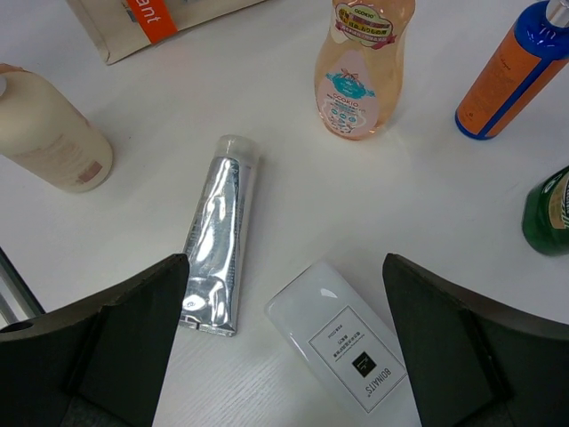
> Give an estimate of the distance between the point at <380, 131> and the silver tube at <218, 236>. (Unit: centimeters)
22.3 centimetres
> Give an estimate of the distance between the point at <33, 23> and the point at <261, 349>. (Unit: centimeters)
53.8 centimetres
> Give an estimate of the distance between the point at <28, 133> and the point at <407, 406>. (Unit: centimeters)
38.9 centimetres
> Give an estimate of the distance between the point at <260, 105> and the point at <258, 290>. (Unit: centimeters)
22.2 centimetres
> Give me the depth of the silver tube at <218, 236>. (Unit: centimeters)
34.6 centimetres
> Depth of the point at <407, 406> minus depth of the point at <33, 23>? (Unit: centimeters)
-20.7 centimetres
